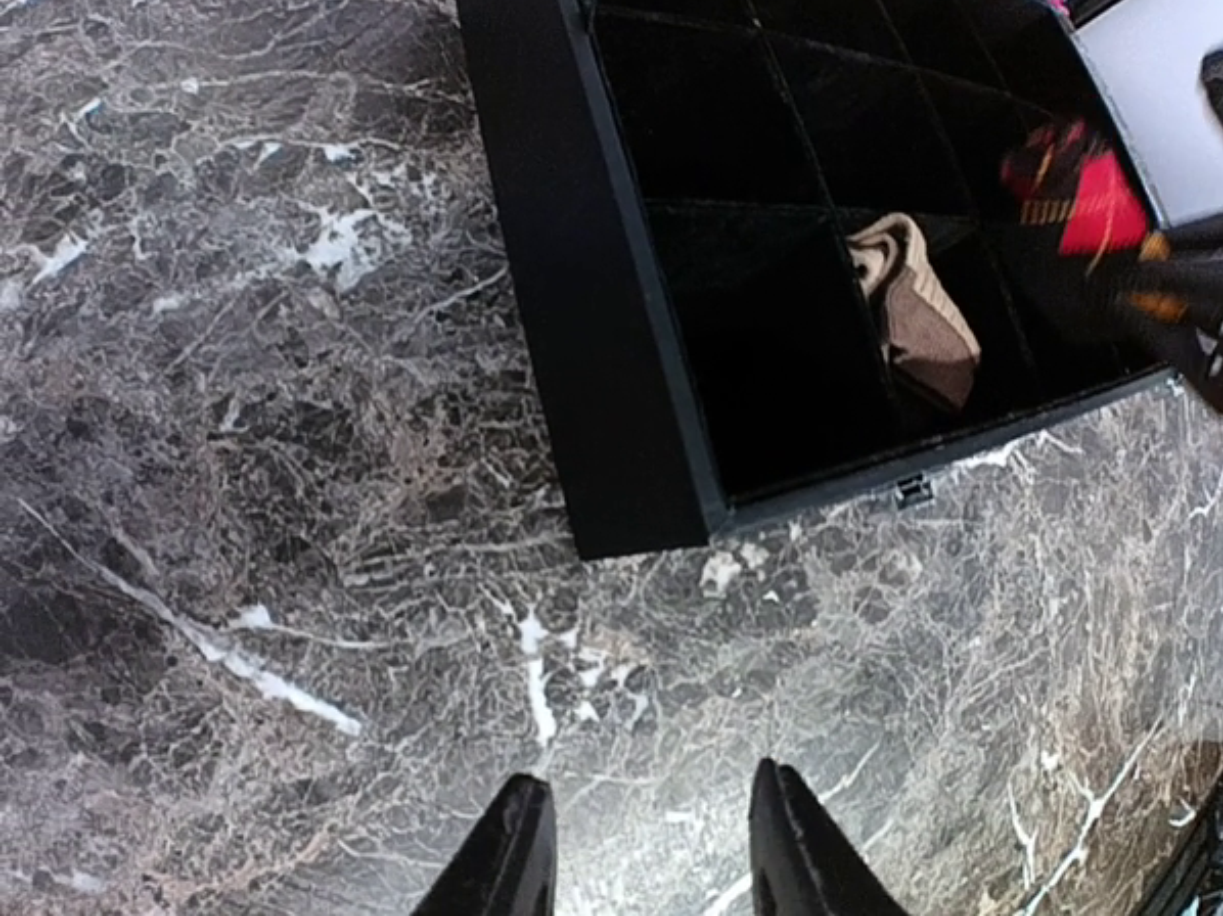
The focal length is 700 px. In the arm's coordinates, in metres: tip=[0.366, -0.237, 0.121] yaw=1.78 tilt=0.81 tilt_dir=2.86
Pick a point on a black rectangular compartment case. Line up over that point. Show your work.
Black rectangular compartment case: at (706, 107)
Spot straight below the gripper: (477, 708)
Error right in the picture ≈ 0.063 m
Error up in the picture ≈ 0.198 m
Picture right, in the arm's axes = (cos(yaw), sin(yaw)) = (cos(1.78), sin(1.78)) = (-0.208, 0.978)
Picture up, in the arm's axes = (-sin(yaw), cos(yaw)) = (-0.978, -0.208)
Move = error right × picture right + error up × picture up = 0.063 × (-0.208, 0.978) + 0.198 × (-0.978, -0.208) = (-0.207, 0.020) m
New position = tip + move = (0.366, -0.237) + (-0.207, 0.020) = (0.159, -0.217) m
Length of the move = √((-0.207)² + 0.020²) = 0.208 m
Lined up to begin with (within 0.02 m)? 0.208 ≥ 0.02, so no
